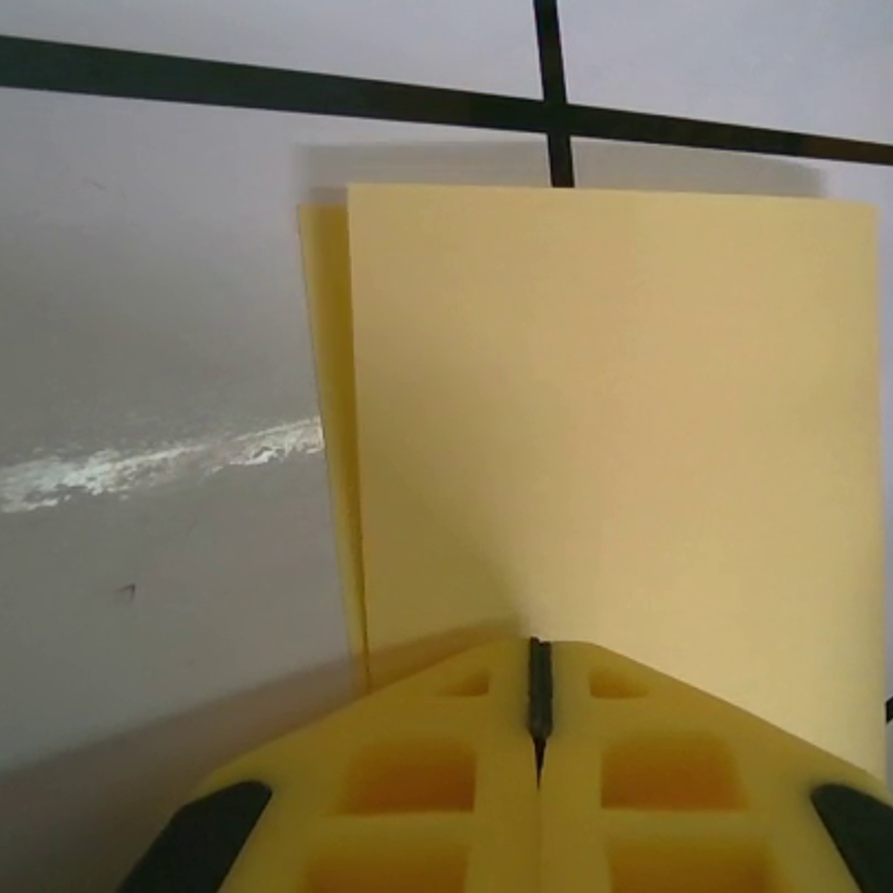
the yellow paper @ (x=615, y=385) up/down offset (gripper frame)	up 2.3cm
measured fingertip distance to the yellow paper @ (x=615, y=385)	3.5cm
